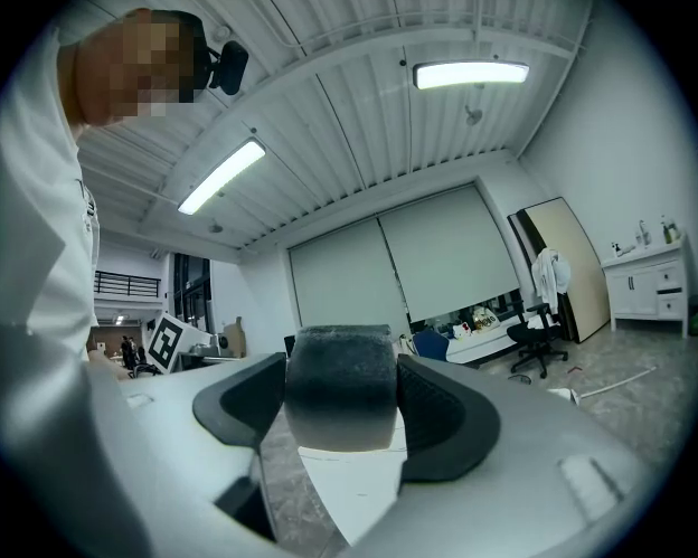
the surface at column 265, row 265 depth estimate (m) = 3.14
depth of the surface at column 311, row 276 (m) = 3.02
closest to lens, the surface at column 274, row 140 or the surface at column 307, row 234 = surface at column 274, row 140
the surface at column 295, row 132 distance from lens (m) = 1.31
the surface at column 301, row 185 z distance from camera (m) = 2.10
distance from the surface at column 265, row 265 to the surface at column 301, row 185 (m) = 1.78
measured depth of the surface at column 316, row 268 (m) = 3.01
